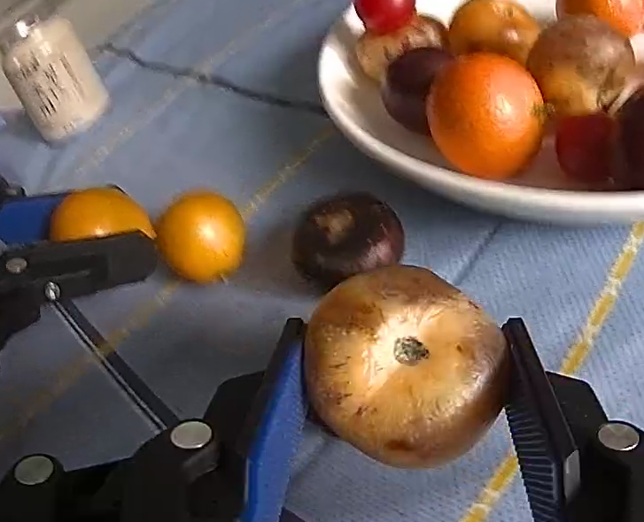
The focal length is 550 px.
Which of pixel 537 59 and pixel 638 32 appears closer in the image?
pixel 537 59

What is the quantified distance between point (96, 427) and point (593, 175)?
206mm

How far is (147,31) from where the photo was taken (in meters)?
0.465

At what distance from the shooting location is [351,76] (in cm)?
24.4

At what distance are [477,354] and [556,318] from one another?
7.0cm

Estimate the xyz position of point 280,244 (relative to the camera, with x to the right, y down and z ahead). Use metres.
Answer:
(-0.017, -0.007, 0.226)

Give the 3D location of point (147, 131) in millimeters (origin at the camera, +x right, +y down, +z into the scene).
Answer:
(-116, -81, 339)

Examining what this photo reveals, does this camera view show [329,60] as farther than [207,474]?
Yes

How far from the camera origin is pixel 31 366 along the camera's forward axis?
228 millimetres

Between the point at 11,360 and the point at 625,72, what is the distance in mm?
302

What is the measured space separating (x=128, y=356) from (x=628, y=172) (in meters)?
0.197

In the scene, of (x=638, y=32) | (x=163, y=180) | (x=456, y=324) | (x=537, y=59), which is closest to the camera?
(x=456, y=324)

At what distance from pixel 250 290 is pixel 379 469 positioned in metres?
0.092

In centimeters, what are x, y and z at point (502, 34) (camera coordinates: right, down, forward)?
(7.7, -9.8, 21.4)

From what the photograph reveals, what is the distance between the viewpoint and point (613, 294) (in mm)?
159

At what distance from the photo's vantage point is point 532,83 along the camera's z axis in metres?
0.173

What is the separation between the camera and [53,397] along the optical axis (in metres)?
0.211

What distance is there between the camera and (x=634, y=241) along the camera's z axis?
168 millimetres

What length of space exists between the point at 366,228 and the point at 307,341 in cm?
7.8

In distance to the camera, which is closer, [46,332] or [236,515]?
[236,515]

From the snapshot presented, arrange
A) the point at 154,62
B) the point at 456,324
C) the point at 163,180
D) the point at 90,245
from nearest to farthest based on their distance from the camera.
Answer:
the point at 456,324, the point at 90,245, the point at 163,180, the point at 154,62

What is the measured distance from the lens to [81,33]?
1192mm

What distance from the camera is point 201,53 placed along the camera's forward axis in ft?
1.295
